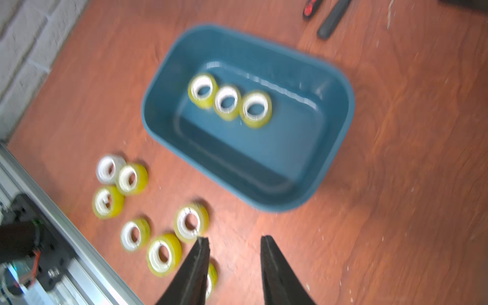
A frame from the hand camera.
1. Please report the distance between the fingertips and the tape roll at 204,80.
A: 245 mm B: 128 mm
A
